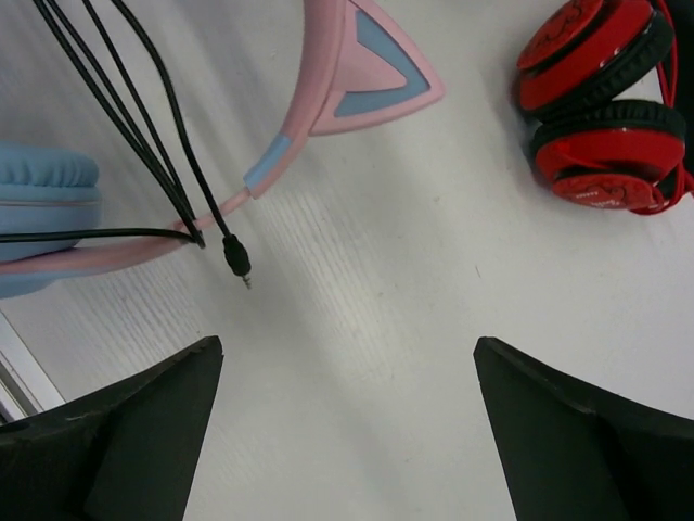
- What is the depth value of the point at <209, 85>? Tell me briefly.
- 25.6 cm.
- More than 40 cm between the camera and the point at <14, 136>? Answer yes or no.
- no
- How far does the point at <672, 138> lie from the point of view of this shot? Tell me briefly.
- It's roughly 24.7 cm from the lens.
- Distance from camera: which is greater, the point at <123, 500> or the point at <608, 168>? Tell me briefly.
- The more distant is the point at <608, 168>.
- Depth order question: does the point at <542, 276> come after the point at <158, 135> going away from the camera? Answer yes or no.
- yes
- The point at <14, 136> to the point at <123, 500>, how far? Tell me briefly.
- It comes to 23.5 cm.
